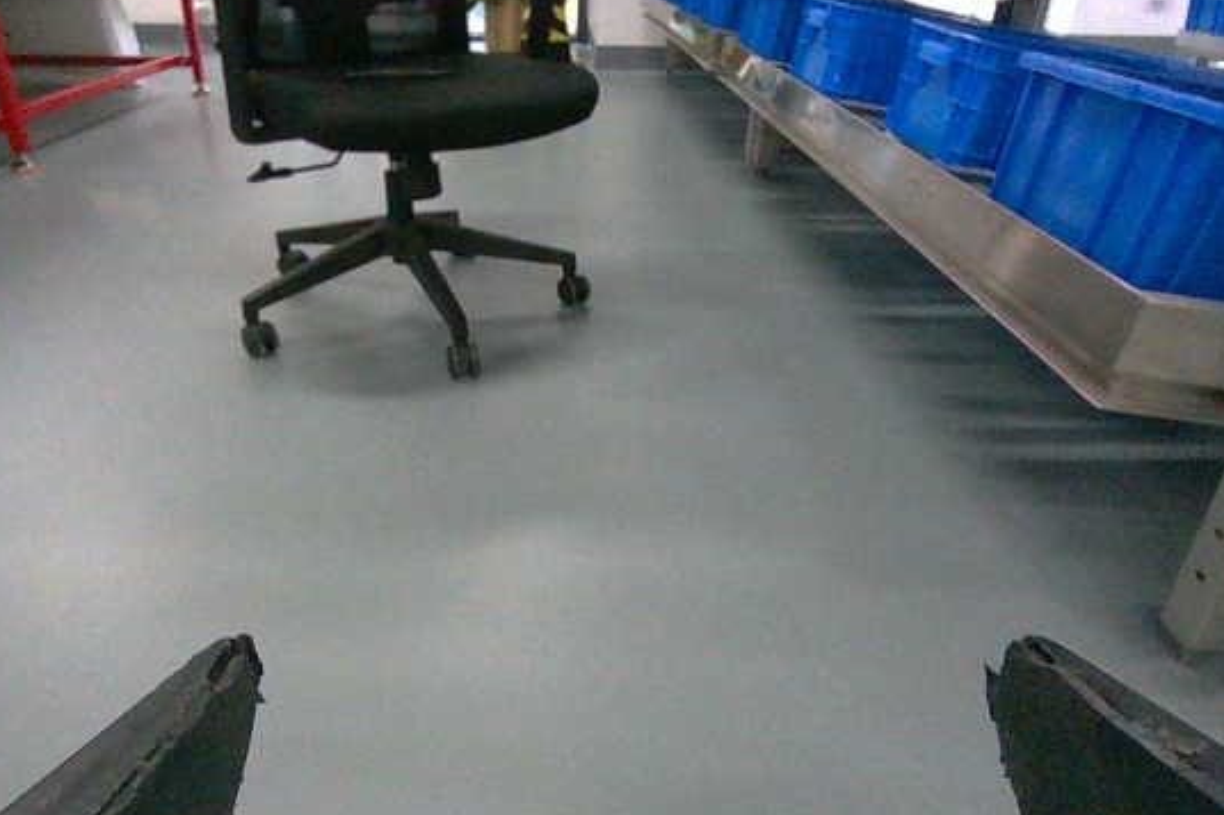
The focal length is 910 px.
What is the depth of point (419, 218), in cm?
171.4
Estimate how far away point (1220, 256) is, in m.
0.80
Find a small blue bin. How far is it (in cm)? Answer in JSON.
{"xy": [1122, 165], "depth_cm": 85.4}
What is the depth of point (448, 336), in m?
1.64
